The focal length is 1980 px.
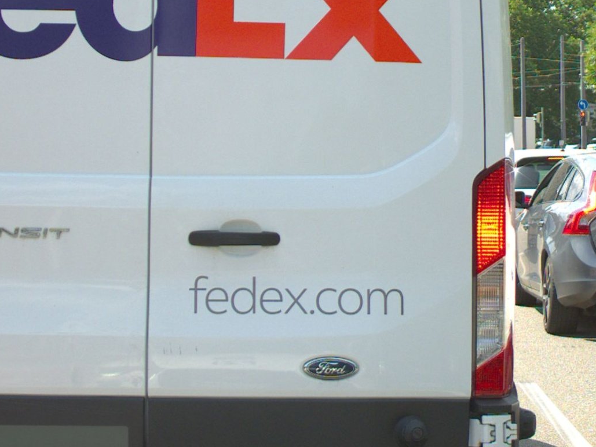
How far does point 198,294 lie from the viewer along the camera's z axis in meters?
5.15

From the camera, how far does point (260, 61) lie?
5183 mm

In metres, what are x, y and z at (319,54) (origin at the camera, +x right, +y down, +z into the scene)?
(0.06, -0.44, 5.19)

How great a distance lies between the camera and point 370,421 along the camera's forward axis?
510cm

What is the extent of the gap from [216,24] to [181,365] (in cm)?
89

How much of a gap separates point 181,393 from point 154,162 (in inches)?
23.7

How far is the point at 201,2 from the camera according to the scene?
5175 millimetres

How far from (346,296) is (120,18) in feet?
3.04

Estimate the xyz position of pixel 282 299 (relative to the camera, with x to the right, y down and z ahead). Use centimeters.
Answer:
(-4, 20, 519)

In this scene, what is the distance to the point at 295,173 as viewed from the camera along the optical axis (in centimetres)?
522

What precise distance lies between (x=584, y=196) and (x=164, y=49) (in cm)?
1104

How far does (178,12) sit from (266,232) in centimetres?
62

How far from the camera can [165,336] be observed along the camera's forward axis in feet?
17.0

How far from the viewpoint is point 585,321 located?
15.6 m

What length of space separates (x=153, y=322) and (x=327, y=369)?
46 centimetres

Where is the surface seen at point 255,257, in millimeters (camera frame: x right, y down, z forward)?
(-110, 88, 5114)

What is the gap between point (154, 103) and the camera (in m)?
5.18

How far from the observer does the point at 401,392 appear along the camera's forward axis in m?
5.17
